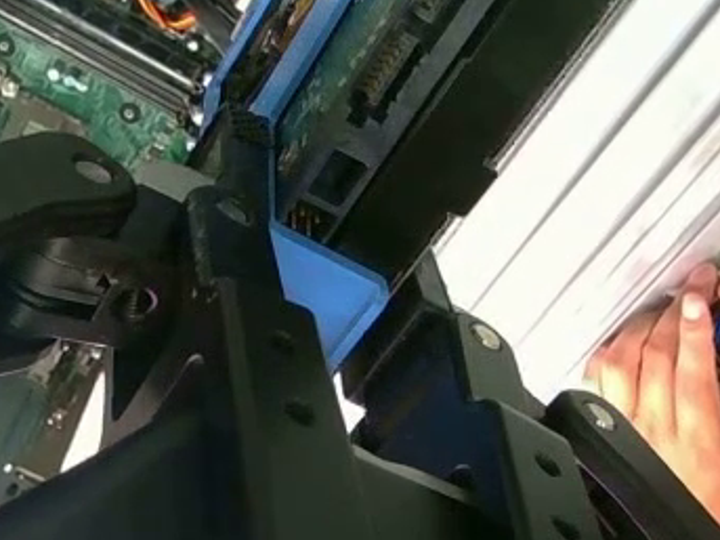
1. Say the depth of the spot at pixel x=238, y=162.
5.3 inches
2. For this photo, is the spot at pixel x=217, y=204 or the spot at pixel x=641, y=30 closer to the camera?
The spot at pixel x=217, y=204
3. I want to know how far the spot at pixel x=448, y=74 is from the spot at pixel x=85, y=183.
2.0 inches
